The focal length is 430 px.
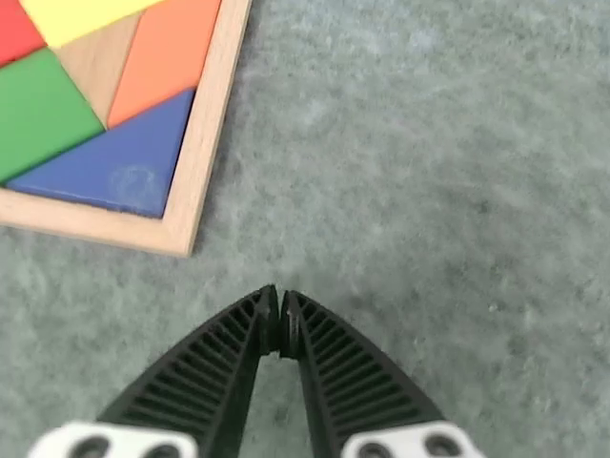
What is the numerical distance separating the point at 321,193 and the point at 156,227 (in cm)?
5.8

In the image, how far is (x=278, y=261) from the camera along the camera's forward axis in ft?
0.49

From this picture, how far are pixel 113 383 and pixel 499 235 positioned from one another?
142 mm

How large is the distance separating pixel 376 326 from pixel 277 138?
76mm

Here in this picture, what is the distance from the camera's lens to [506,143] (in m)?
0.17

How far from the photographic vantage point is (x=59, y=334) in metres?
0.14

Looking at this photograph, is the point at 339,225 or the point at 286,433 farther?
the point at 339,225

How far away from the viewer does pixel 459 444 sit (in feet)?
0.24

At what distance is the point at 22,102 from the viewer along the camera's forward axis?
0.14m

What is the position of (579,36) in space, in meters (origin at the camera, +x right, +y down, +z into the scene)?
(0.124, -0.083, 0.192)

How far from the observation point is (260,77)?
16.5 cm

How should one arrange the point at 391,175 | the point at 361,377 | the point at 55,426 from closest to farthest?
1. the point at 361,377
2. the point at 55,426
3. the point at 391,175

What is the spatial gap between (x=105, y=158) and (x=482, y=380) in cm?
14.9

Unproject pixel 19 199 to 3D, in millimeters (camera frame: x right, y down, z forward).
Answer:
(-91, -8, 141)

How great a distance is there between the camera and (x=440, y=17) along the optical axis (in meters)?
0.18

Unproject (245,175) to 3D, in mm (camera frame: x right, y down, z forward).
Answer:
(-20, -18, 156)

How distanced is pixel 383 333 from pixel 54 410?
4.15 inches

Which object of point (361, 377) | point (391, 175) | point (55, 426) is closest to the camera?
point (361, 377)

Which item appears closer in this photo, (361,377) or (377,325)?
(361,377)

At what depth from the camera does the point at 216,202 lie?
0.15m

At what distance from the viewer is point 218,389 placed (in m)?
0.09

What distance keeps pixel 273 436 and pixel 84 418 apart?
58mm
